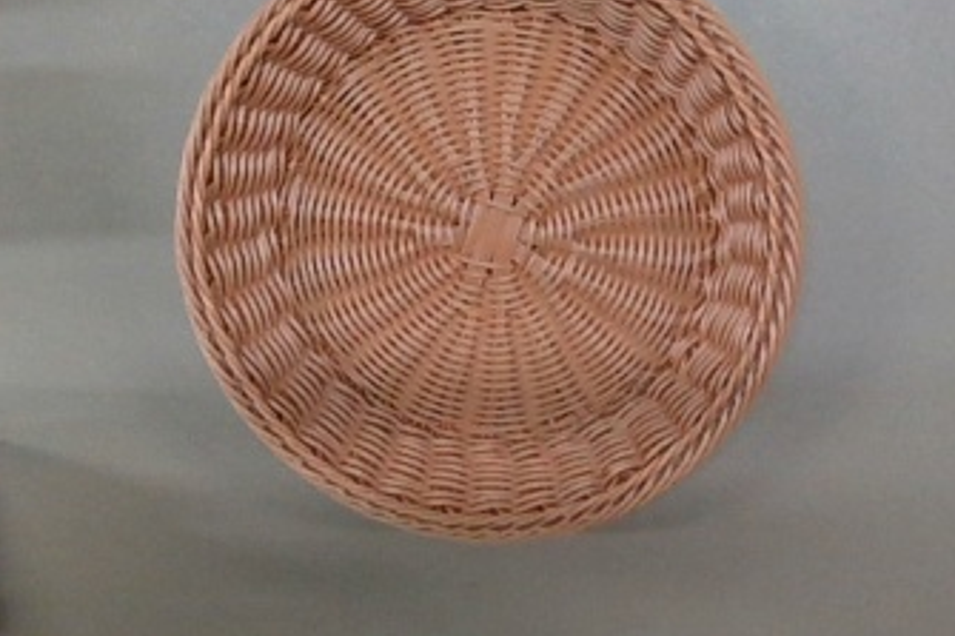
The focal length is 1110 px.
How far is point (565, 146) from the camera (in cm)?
55.0
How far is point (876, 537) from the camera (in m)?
0.603
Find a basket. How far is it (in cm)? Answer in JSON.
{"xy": [491, 183], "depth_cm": 55.3}
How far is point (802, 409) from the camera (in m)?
0.589
